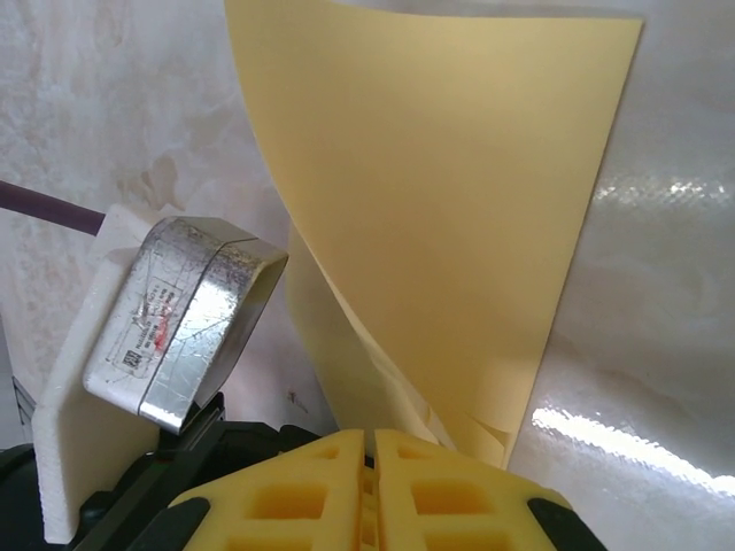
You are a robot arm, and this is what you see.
1. Report the horizontal and vertical correction that brings the gripper in line with the paper at pixel (432, 146).
Go 1.7 centimetres right and 5.2 centimetres up.
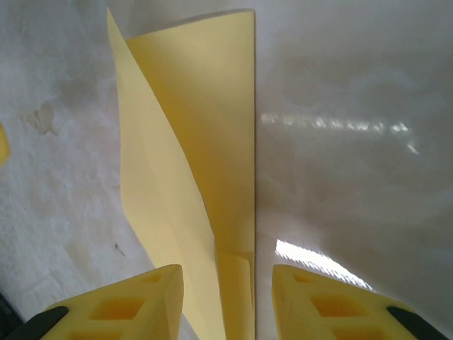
2. Report the horizontal and vertical correction that brings the gripper in line with the paper at pixel (194, 67).
Go 1.5 centimetres left and 6.1 centimetres up.
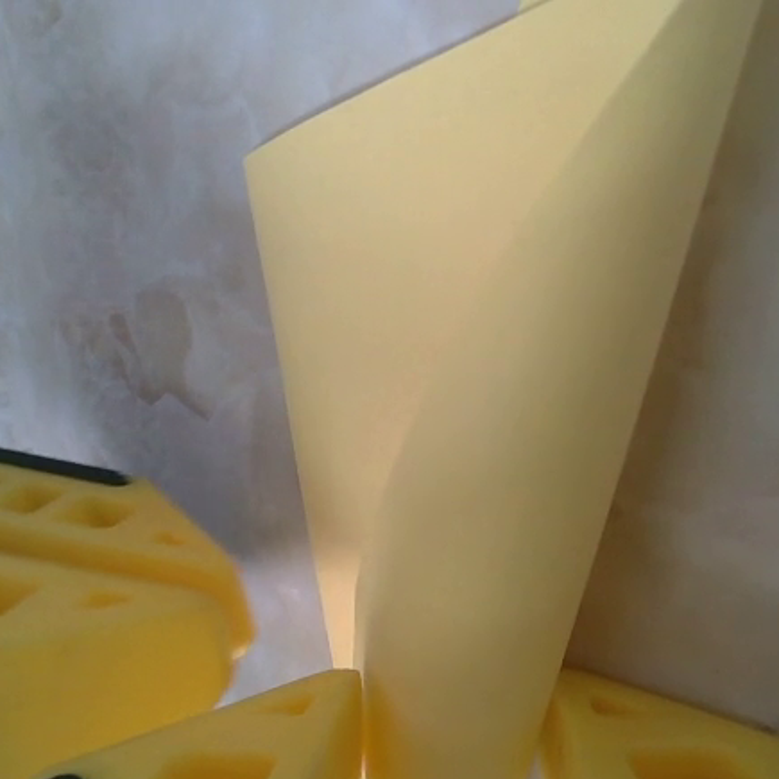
3. Report the horizontal and vertical correction that brings the gripper in line with the curled paper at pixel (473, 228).
Go 0.2 centimetres right and 5.9 centimetres up.
